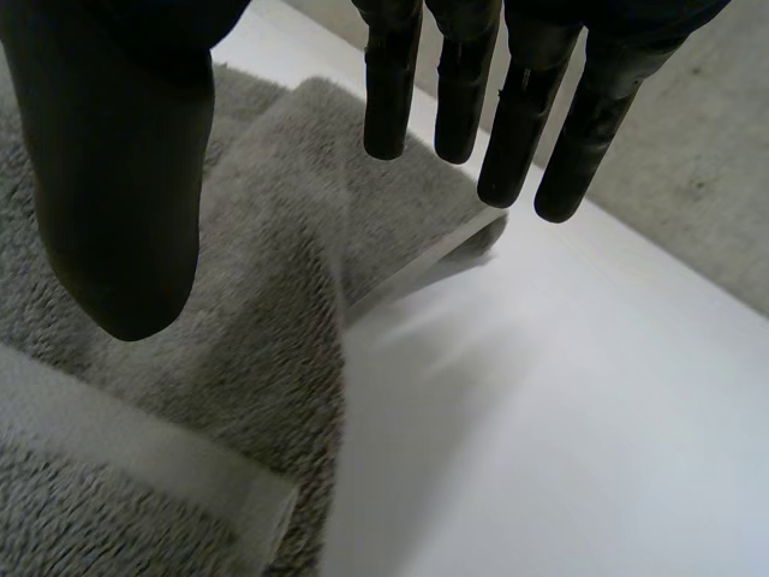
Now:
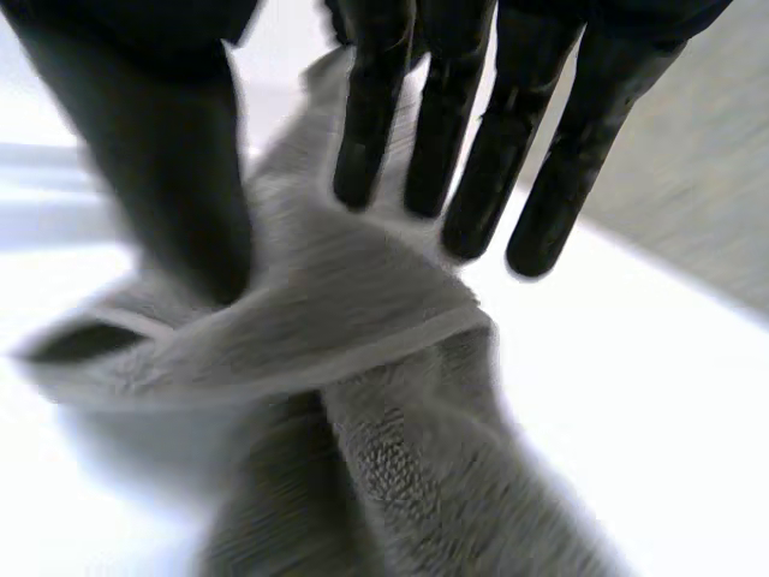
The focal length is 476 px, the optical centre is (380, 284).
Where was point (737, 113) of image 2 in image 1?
out of view
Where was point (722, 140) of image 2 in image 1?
out of view
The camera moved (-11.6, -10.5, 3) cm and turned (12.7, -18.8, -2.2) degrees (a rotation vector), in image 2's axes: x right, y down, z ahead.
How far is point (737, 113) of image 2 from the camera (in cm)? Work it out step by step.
In image 1: out of view, so can't triangulate
Depth by eye ≈ 58.0 cm
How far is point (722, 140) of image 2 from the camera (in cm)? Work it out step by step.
In image 1: out of view, so can't triangulate
Depth by eye ≈ 59.4 cm
